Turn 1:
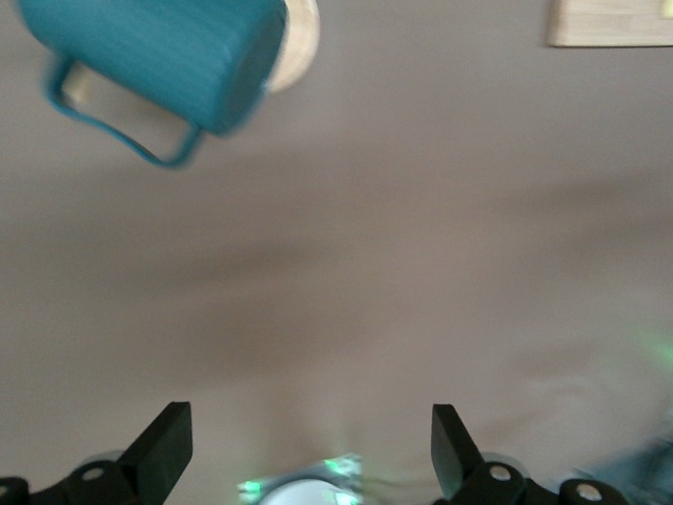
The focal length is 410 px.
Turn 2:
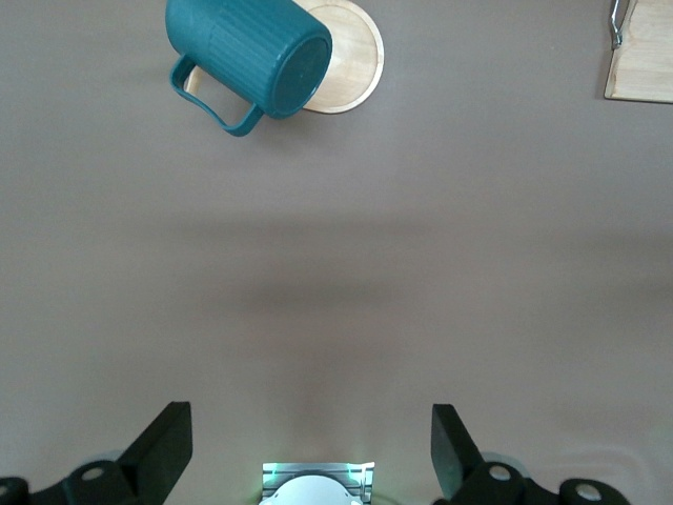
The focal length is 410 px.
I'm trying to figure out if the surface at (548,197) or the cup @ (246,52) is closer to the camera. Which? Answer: the cup @ (246,52)
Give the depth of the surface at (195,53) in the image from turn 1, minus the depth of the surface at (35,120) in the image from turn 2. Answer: -320 mm
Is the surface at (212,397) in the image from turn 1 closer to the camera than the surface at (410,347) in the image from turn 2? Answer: yes
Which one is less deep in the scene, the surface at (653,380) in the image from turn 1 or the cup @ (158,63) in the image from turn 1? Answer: the cup @ (158,63) in the image from turn 1
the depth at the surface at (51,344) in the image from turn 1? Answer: 478 mm
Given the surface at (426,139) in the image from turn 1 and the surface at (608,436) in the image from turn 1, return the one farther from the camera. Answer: the surface at (608,436) in the image from turn 1
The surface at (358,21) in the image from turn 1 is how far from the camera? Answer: 441 mm
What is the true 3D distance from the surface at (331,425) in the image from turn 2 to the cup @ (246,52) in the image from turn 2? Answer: 596 mm
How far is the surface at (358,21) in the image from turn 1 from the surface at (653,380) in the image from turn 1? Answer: 933 mm
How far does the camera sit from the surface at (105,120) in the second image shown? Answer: 530 mm
